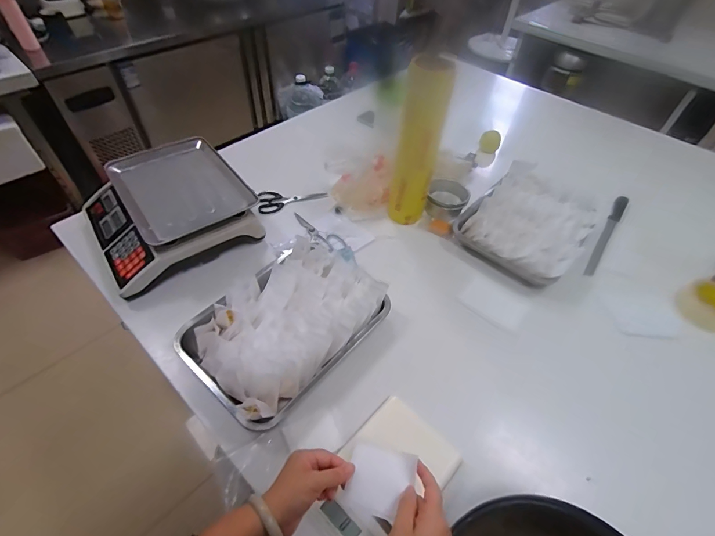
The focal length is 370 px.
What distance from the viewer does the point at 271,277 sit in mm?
750

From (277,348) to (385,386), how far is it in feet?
0.676

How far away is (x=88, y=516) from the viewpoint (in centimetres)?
157.5

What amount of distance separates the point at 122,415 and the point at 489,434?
67.64 inches

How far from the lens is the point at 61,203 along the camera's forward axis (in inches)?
78.25

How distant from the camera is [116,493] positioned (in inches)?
64.43

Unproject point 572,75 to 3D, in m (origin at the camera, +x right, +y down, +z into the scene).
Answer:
(1.126, -1.009, 1.916)

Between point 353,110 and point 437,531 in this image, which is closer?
point 437,531

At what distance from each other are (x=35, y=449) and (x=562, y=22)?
334.1cm

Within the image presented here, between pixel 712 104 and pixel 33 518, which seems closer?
pixel 33 518

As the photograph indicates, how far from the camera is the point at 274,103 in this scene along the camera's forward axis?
7.990 ft

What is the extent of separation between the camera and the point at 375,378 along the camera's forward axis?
0.667m

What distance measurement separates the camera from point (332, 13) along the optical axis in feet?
7.780

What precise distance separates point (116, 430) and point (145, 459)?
196mm

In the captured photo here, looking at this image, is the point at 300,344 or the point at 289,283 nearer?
the point at 300,344

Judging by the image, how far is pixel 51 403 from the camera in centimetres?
154.2

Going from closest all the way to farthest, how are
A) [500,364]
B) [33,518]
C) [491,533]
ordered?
[491,533] < [500,364] < [33,518]

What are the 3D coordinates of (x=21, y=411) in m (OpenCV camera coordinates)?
(-1.372, 0.584, 1.494)

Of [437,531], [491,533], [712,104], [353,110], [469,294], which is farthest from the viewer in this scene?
[712,104]

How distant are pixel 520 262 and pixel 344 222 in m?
0.423

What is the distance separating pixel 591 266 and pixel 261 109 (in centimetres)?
212.7

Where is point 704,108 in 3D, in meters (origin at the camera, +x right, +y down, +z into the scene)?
(1.596, -0.732, 1.684)

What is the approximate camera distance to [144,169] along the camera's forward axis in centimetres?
86.3
